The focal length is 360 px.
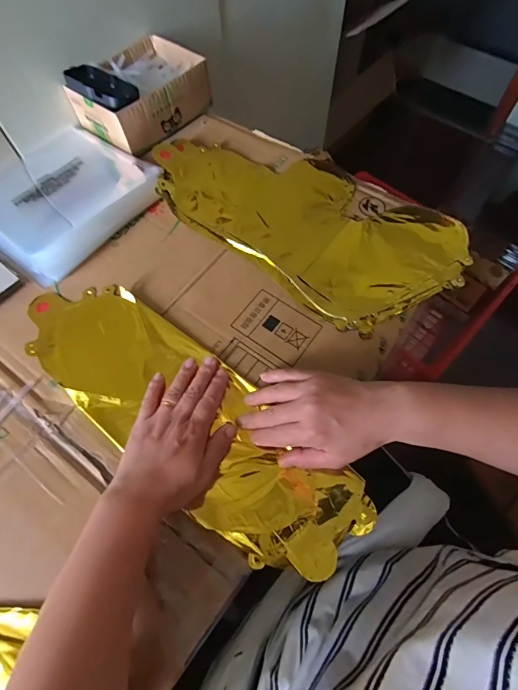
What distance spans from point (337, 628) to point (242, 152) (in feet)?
2.067

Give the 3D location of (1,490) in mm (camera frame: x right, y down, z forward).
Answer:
(-257, 145, 363)

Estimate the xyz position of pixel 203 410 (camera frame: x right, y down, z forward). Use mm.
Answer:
(-56, 66, 369)

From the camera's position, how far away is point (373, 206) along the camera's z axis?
523 mm

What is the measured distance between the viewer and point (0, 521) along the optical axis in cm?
34.9

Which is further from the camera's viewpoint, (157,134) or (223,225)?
(157,134)

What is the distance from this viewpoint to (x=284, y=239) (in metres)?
0.501

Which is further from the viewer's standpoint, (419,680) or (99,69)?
(99,69)

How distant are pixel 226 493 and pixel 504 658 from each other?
0.231 meters

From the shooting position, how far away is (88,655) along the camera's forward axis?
247 millimetres

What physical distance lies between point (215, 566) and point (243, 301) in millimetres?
285

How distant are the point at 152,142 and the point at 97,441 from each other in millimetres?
467

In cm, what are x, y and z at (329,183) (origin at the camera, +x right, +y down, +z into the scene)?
(10.7, -24.2, 54.6)

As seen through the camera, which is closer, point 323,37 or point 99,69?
point 99,69

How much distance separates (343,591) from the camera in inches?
15.22

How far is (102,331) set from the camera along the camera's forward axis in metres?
0.430

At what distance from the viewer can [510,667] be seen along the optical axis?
199 mm

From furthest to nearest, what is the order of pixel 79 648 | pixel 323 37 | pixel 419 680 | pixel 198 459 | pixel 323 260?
pixel 323 37 > pixel 323 260 > pixel 198 459 > pixel 79 648 > pixel 419 680

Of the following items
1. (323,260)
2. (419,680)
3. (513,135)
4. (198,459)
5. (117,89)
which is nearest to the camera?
(419,680)

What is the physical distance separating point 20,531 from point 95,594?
13.1 cm

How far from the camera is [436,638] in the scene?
0.769 feet

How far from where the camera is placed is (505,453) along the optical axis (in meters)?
0.322

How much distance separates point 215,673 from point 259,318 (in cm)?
42.7
